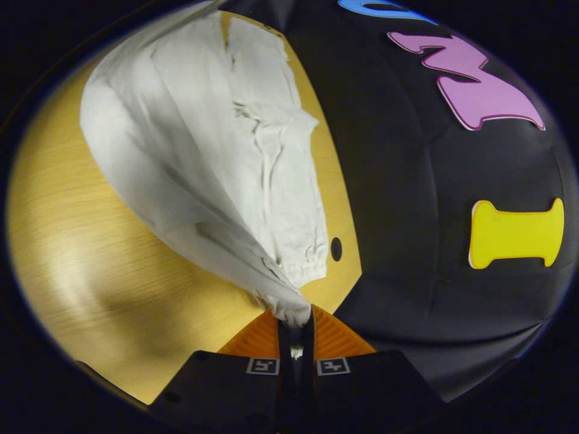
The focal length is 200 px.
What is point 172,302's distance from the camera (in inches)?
5.25

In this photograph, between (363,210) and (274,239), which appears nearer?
(274,239)

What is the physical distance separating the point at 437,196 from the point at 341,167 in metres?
0.267

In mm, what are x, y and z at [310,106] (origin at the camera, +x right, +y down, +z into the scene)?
(54, -322, 418)

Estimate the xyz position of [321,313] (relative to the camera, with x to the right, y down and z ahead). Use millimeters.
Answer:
(21, 71, 110)

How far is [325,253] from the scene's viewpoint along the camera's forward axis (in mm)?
327

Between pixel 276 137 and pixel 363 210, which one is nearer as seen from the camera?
pixel 276 137

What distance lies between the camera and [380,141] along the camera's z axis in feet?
1.257

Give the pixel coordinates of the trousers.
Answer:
(205,150)

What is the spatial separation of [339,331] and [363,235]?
0.456 meters

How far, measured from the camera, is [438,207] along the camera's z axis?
32.8 cm

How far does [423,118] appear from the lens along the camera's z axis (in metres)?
0.279

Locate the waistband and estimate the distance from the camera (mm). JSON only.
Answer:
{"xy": [306, 266], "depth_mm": 285}

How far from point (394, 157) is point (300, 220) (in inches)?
11.26

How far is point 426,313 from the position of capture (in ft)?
1.252

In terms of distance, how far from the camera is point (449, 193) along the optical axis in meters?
0.299

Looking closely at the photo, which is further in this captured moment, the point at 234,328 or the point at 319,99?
the point at 319,99

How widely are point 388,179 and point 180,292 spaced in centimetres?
45.7

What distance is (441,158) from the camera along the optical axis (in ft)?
0.950

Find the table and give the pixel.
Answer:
(102, 289)
